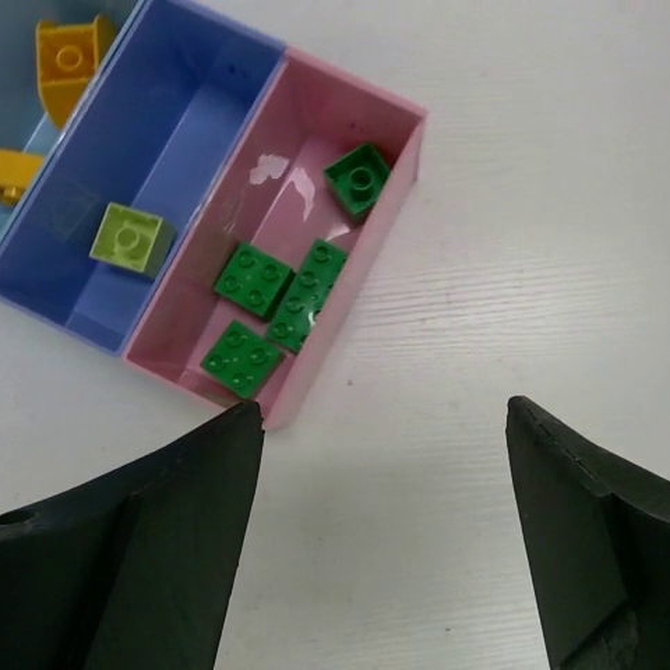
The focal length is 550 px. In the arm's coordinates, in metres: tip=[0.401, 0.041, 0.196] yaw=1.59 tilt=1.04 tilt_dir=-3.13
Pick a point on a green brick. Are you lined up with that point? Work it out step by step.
Green brick: pixel (240, 359)
Going straight down, the gripper lands at: (391, 420)
Error right in the picture ≈ -0.079 m
Error up in the picture ≈ 0.033 m
Picture right, in the arm's axes = (cos(yaw), sin(yaw)) = (cos(1.59), sin(1.59)) = (-0.019, 1.000)
Picture up, in the arm's axes = (-sin(yaw), cos(yaw)) = (-1.000, -0.019)
Move = error right × picture right + error up × picture up = -0.079 × (-0.019, 1.000) + 0.033 × (-1.000, -0.019) = (-0.031, -0.080) m
Target = tip + move = (0.401, 0.041) + (-0.031, -0.080) = (0.370, -0.039) m
Distance to move = √((-0.031)² + (-0.080)²) = 0.086 m
Lined up (within 0.02 m)? 0.086 ≥ 0.02, so no
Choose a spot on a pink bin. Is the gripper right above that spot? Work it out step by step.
Pink bin: pixel (271, 201)
Going straight down, the gripper lands at: (391, 420)
Error right in the picture ≈ -0.069 m
Error up in the picture ≈ 0.126 m
Picture right, in the arm's axes = (cos(yaw), sin(yaw)) = (cos(1.59), sin(1.59)) = (-0.019, 1.000)
Picture up, in the arm's axes = (-sin(yaw), cos(yaw)) = (-1.000, -0.019)
Move = error right × picture right + error up × picture up = -0.069 × (-0.019, 1.000) + 0.126 × (-1.000, -0.019) = (-0.125, -0.071) m
Target = tip + move = (0.401, 0.041) + (-0.125, -0.071) = (0.276, -0.030) m
Distance to move = √((-0.125)² + (-0.071)²) = 0.144 m
Lined up (within 0.02 m)? 0.144 ≥ 0.02, so no
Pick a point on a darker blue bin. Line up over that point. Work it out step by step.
Darker blue bin: pixel (151, 138)
Going straight down, the gripper lands at: (391, 420)
Error right in the picture ≈ -0.136 m
Error up in the picture ≈ 0.160 m
Picture right, in the arm's axes = (cos(yaw), sin(yaw)) = (cos(1.59), sin(1.59)) = (-0.019, 1.000)
Picture up, in the arm's axes = (-sin(yaw), cos(yaw)) = (-1.000, -0.019)
Move = error right × picture right + error up × picture up = -0.136 × (-0.019, 1.000) + 0.160 × (-1.000, -0.019) = (-0.157, -0.139) m
Target = tip + move = (0.401, 0.041) + (-0.157, -0.139) = (0.244, -0.098) m
Distance to move = √((-0.157)² + (-0.139)²) = 0.210 m
Already lined up (within 0.02 m)? 0.210 ≥ 0.02, so no
